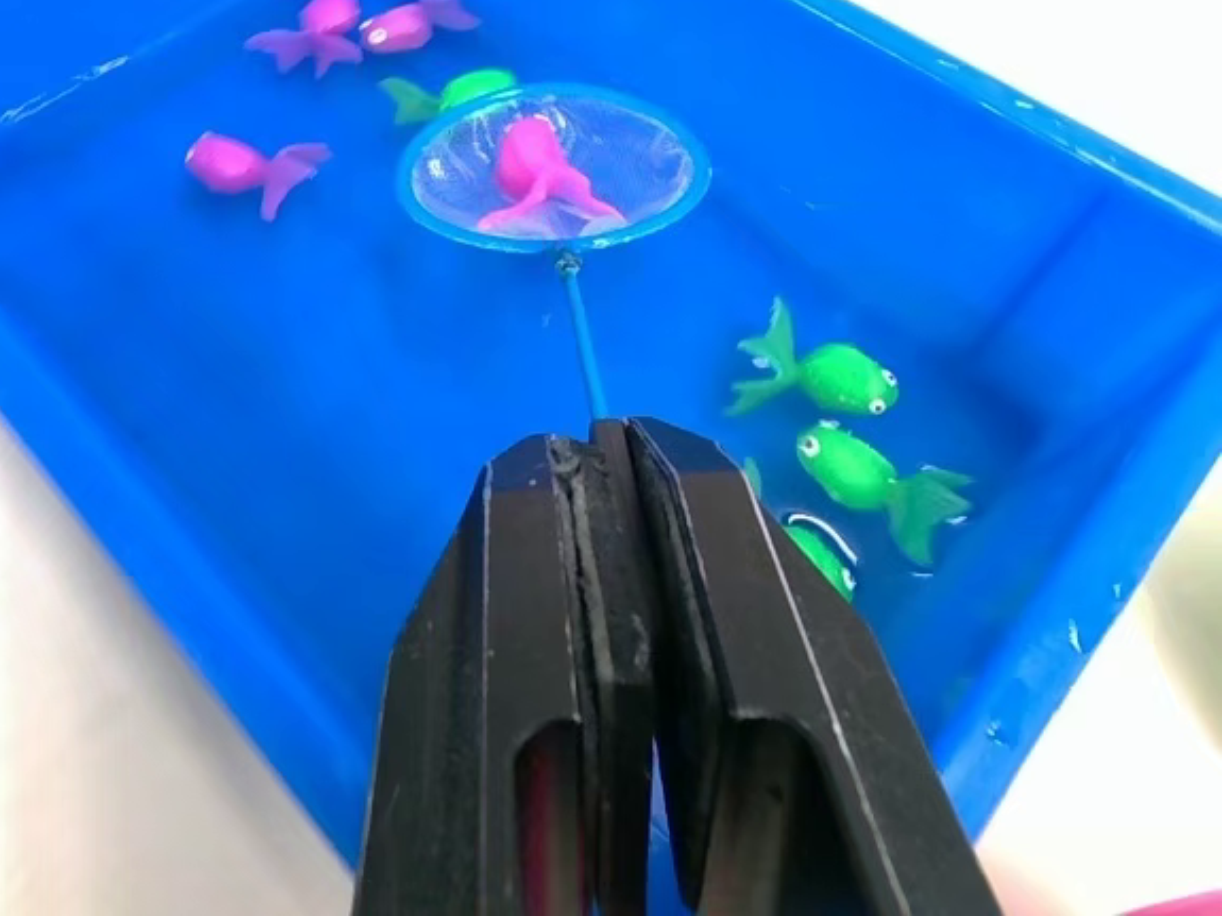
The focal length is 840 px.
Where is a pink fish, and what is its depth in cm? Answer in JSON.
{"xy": [332, 13], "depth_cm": 26.2}
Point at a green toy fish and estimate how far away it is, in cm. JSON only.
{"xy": [417, 98], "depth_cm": 25.4}
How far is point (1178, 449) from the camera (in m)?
0.139
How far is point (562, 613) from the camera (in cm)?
6.1
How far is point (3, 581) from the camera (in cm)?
20.1
